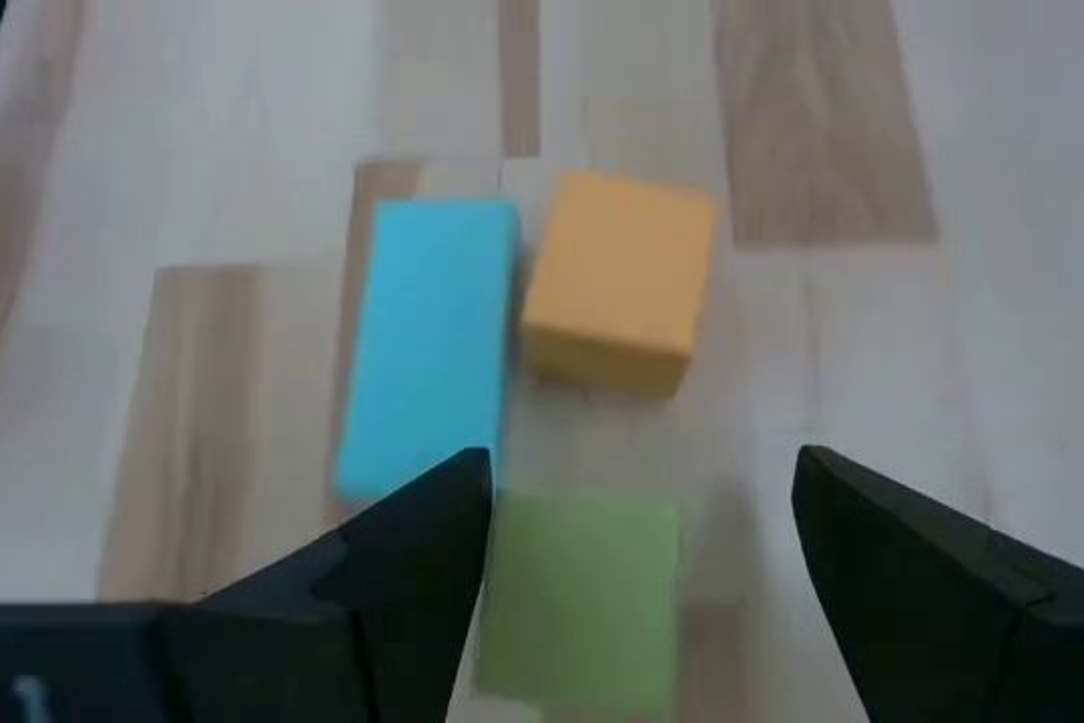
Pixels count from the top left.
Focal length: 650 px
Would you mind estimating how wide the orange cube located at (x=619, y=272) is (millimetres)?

Approximately 30 mm

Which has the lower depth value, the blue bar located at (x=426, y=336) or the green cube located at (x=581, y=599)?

The green cube

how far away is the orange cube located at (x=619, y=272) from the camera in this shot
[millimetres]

Approximately 112 mm

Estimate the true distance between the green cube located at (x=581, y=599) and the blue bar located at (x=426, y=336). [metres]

Approximately 0.056 m

